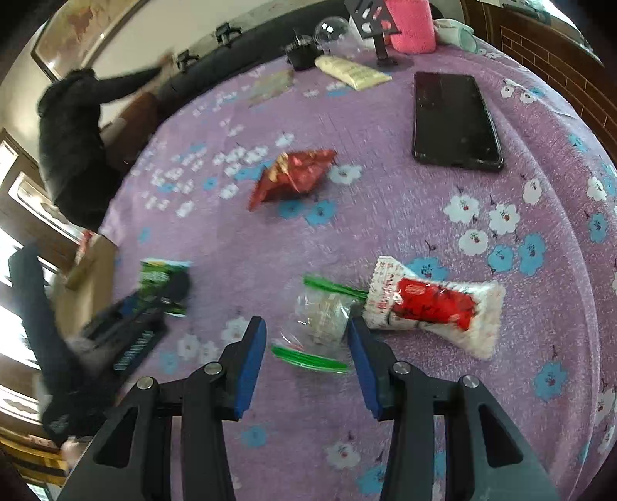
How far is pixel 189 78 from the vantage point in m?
1.011

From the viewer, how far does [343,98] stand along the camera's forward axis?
0.761ft

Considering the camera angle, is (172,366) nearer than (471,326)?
No

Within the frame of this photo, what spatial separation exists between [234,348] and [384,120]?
22.4cm

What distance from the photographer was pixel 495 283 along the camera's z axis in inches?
4.07

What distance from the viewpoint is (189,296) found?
189 millimetres

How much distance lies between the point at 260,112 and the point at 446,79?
253 mm

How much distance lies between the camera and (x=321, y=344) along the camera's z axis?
111 millimetres

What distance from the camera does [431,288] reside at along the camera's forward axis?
102mm

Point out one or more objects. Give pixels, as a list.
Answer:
- clear zip bag [322,319]

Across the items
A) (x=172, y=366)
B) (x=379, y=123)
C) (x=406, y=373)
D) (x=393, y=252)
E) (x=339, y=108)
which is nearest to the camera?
(x=406, y=373)

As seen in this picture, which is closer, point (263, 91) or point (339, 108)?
point (339, 108)

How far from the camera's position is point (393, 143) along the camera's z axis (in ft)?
0.572

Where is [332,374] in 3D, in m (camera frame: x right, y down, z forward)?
(0.014, 0.064, 0.121)

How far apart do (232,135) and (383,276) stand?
0.962 feet

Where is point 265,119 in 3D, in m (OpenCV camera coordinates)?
(-0.056, -0.187, 0.273)

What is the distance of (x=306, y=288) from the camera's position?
0.422 feet

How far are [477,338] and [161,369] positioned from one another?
0.238 meters
